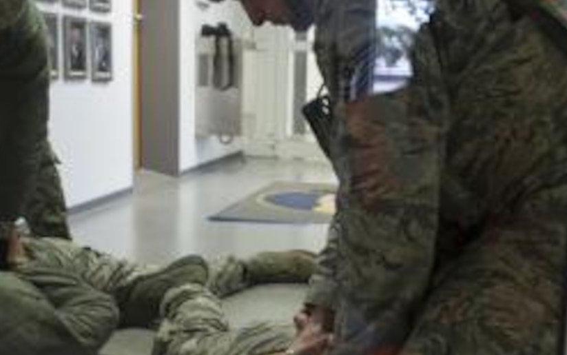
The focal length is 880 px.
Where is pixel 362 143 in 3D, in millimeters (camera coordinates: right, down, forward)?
(94, -40, 1050)

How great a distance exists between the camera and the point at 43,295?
6.45 ft

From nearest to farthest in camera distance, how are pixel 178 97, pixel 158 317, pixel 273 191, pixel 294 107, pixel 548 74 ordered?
pixel 548 74 < pixel 158 317 < pixel 294 107 < pixel 273 191 < pixel 178 97

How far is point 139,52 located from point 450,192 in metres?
4.26

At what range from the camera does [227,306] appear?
8.14 feet

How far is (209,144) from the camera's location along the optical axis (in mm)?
5715

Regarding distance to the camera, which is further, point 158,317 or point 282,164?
point 282,164

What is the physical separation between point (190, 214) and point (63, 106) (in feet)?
2.42

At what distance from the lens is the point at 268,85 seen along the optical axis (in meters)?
4.36

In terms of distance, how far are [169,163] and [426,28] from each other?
440 centimetres

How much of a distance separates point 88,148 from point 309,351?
309 centimetres

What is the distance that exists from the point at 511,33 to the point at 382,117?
0.20 meters

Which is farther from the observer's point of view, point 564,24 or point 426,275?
point 426,275

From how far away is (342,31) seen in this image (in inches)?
42.8

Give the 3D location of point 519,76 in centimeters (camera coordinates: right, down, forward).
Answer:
(28, -12, 105)

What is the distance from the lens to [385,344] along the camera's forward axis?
106 cm

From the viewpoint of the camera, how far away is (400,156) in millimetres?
1043

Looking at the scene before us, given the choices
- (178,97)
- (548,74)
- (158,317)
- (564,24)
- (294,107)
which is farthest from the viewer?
(178,97)

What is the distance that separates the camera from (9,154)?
229 centimetres

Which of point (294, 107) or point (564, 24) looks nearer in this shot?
point (564, 24)

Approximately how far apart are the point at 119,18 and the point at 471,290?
12.4ft

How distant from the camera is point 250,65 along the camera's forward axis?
464 centimetres

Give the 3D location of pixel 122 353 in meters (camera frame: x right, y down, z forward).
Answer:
(-0.39, 0.42, 2.10)
